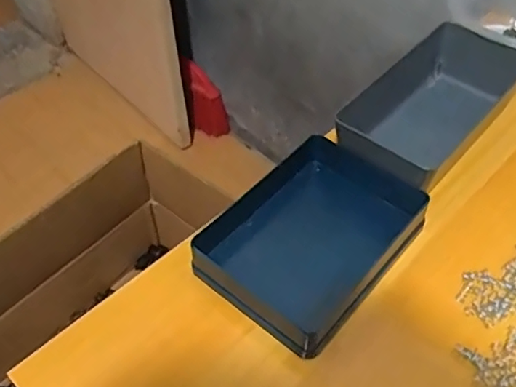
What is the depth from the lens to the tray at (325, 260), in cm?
39.5
